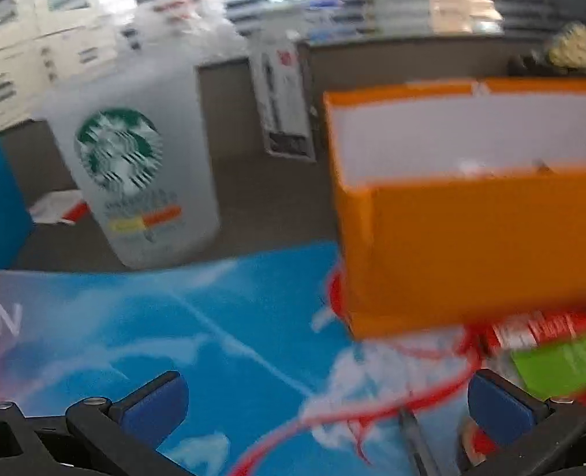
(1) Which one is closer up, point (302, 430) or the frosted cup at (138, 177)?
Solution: point (302, 430)
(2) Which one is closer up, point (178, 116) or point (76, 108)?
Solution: point (76, 108)
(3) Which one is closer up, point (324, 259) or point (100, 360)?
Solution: point (100, 360)
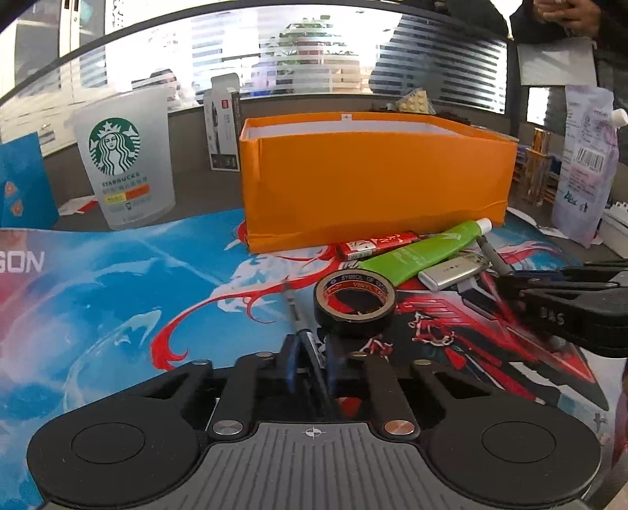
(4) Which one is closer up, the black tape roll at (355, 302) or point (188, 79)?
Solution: black tape roll at (355, 302)
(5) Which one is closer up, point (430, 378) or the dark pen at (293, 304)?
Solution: point (430, 378)
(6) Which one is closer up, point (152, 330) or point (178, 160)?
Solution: point (152, 330)
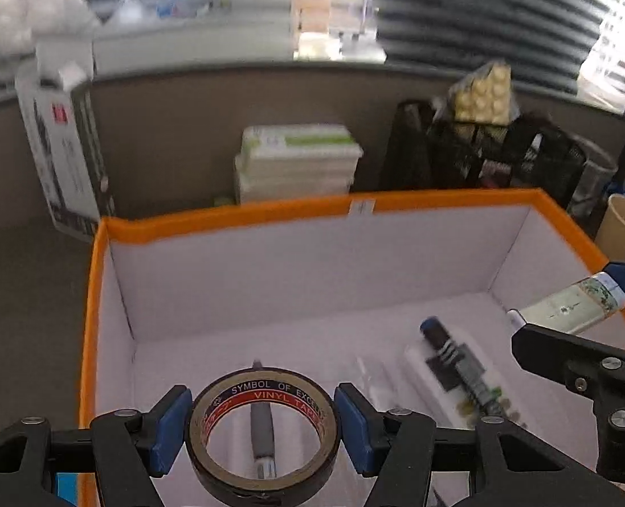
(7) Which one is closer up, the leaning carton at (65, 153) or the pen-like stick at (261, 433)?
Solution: pen-like stick
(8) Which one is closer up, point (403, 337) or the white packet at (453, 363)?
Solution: white packet at (453, 363)
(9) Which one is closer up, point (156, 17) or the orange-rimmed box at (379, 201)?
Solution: orange-rimmed box at (379, 201)
